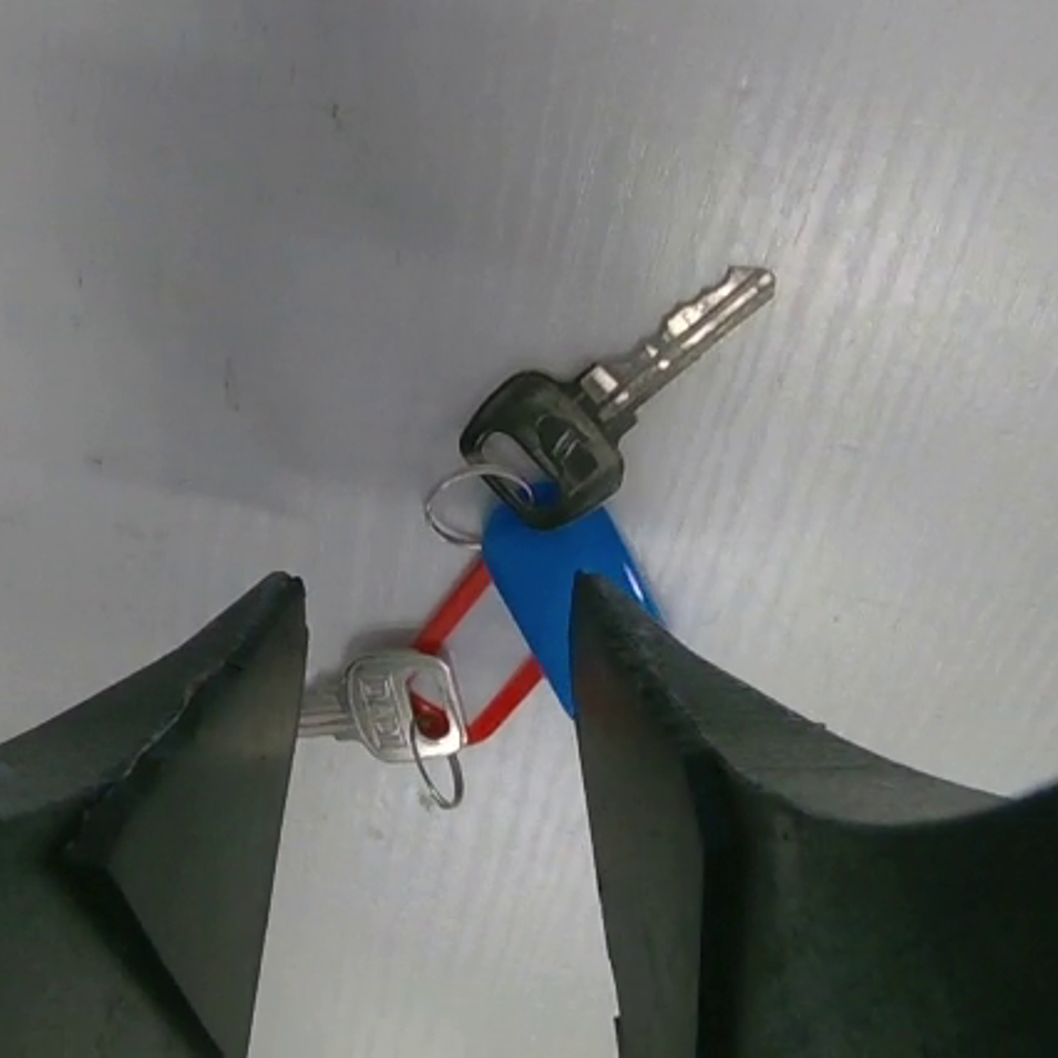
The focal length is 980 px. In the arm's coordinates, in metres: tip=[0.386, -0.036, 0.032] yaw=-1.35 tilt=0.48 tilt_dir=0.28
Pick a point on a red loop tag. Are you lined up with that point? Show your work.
Red loop tag: at (478, 659)
Going straight down, the gripper lands at: (445, 539)
Error right in the picture ≈ 0.006 m
Error up in the picture ≈ -0.025 m
Picture right, in the arm's axes = (cos(yaw), sin(yaw)) = (cos(-1.35), sin(-1.35)) = (0.219, -0.976)
Picture up, in the arm's axes = (-sin(yaw), cos(yaw)) = (0.976, 0.219)
Move = error right × picture right + error up × picture up = 0.006 × (0.219, -0.976) + (-0.025) × (0.976, 0.219) = (-0.023, -0.011) m
Target = tip + move = (0.386, -0.036) + (-0.023, -0.011) = (0.363, -0.047) m
Distance to move = √((-0.023)² + (-0.011)²) = 0.025 m
Lined up (within 0.02 m)? 0.025 ≥ 0.02, so no
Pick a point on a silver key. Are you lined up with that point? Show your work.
Silver key: at (393, 706)
Going straight down, the gripper lands at: (445, 539)
Error right in the picture ≈ -0.010 m
Error up in the picture ≈ -0.036 m
Picture right, in the arm's axes = (cos(yaw), sin(yaw)) = (cos(-1.35), sin(-1.35)) = (0.219, -0.976)
Picture up, in the arm's axes = (-sin(yaw), cos(yaw)) = (0.976, 0.219)
Move = error right × picture right + error up × picture up = -0.010 × (0.219, -0.976) + (-0.036) × (0.976, 0.219) = (-0.037, 0.002) m
Target = tip + move = (0.386, -0.036) + (-0.037, 0.002) = (0.349, -0.034) m
Distance to move = √((-0.037)² + 0.002²) = 0.037 m
Lined up (within 0.02 m)? 0.037 ≥ 0.02, so no
